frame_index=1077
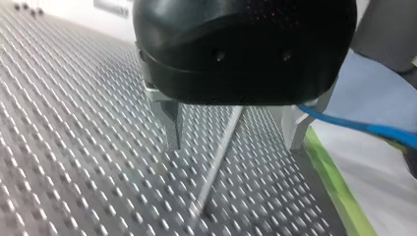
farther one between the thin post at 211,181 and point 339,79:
point 339,79
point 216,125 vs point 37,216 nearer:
point 37,216
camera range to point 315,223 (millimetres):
296
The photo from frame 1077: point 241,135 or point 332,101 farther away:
point 332,101
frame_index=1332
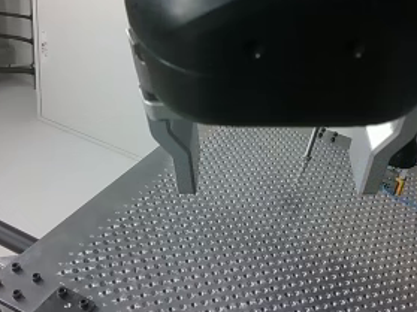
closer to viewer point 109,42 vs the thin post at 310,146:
thin post at 310,146
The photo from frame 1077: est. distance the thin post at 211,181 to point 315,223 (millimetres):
126
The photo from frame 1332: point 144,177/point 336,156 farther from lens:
point 336,156
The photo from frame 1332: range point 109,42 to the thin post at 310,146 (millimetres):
1117
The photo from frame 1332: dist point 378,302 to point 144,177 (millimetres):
412
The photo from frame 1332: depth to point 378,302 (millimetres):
614
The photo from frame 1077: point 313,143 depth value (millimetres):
497
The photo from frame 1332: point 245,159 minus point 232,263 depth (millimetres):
238
